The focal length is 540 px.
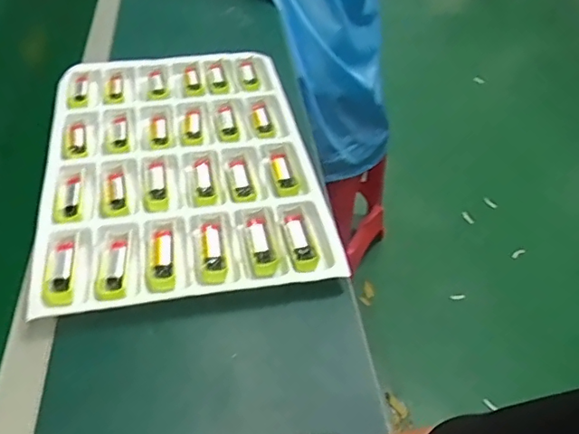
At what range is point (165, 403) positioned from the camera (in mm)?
484

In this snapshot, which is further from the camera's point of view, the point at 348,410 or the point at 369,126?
the point at 369,126

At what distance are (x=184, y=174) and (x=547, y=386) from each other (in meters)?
1.427

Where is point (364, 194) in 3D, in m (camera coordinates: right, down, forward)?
(0.213, -0.064, 1.546)

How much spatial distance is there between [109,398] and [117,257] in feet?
0.472

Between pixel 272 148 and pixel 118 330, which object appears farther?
pixel 272 148

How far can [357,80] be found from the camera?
1088mm

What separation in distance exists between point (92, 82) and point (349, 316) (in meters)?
0.513

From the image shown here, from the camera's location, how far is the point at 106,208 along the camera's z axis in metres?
0.592

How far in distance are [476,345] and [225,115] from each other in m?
1.130

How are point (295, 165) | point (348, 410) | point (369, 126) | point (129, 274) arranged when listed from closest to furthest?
point (348, 410) → point (129, 274) → point (295, 165) → point (369, 126)

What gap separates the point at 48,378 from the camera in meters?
0.468

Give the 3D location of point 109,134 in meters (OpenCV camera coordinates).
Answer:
(-0.234, -0.108, 0.689)

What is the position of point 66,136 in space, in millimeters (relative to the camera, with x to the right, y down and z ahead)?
(-284, -102, 671)

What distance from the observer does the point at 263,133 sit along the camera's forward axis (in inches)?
28.06

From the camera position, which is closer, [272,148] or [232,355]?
[232,355]

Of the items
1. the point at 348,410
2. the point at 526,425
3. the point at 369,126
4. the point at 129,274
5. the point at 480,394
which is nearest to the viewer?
the point at 526,425

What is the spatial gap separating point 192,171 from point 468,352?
115.0 centimetres

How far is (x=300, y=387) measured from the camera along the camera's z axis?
1.614ft

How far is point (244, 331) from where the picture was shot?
51.2 centimetres

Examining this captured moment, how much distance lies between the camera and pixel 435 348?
1563 millimetres

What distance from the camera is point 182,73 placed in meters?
0.784

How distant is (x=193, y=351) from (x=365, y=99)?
0.760 m
